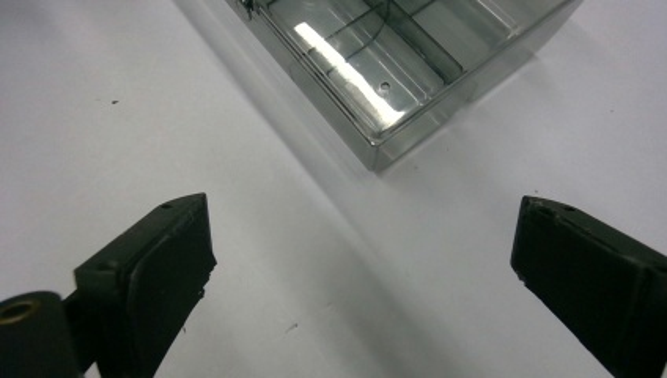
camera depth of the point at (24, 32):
8 inches
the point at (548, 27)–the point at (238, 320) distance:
8 inches
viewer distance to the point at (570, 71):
7 inches
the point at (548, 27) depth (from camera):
6 inches
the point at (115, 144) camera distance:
7 inches
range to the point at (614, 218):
6 inches
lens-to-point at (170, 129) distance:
7 inches
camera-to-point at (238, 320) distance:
6 inches
